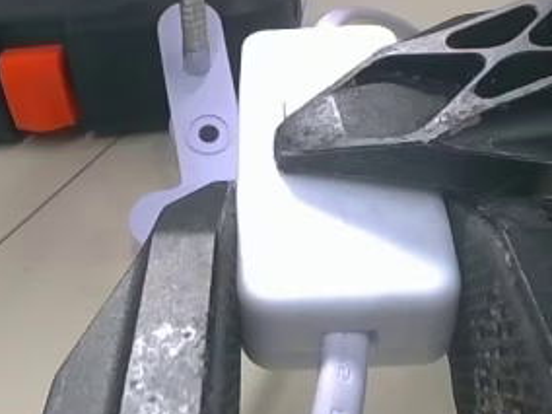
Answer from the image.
The image puts point 304,140 at a depth of 8.7 centimeters.
From the lens, the switch seen at 339,230 is about 8.4 centimeters away.
The Euclidean distance from point 395,236 to the switch seen at 339,230 measures 0.6 centimeters.
From the lens, point 57,255 is about 30.9 centimeters away.
